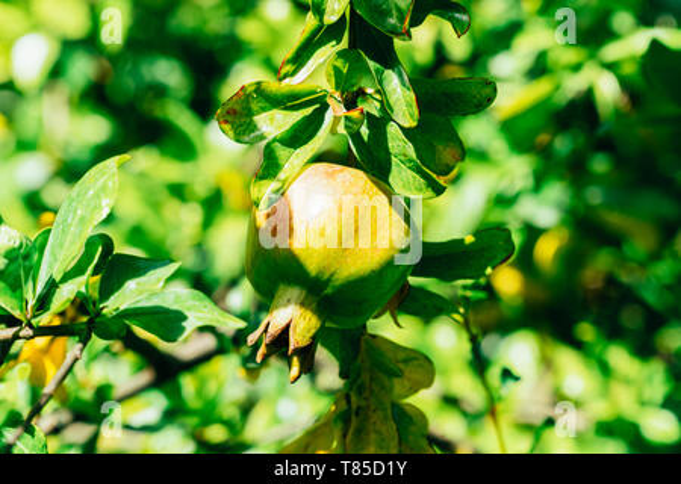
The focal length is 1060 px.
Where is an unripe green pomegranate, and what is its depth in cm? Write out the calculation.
Position in the image: (324, 257)
Endpoints: (261, 360), (370, 176)
Apparent span = sqrt((370 - 261)**2 + (360 - 176)**2) = 214 px
True span ~ 8.6 cm
Depth = focal length * true span / apparent span = 1060 * 8.6 / 214 = 42.6 cm
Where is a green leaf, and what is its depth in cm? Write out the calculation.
Position in the image: (79, 220)
Endpoints: (35, 297), (115, 158)
Apparent span = sqrt((115 - 35)**2 + (297 - 158)**2) = 160 px
True span ~ 6.6 cm
Depth = focal length * true span / apparent span = 1060 * 6.6 / 160 = 43.7 cm
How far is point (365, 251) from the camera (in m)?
0.420
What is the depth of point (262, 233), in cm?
42.8
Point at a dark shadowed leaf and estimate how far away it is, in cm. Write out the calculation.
Position in the image: (267, 109)
Endpoints: (218, 123), (327, 93)
Apparent span = sqrt((327 - 218)**2 + (123 - 93)**2) = 113 px
True span ~ 4.5 cm
Depth = focal length * true span / apparent span = 1060 * 4.5 / 113 = 42.2 cm
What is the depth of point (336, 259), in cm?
42.1
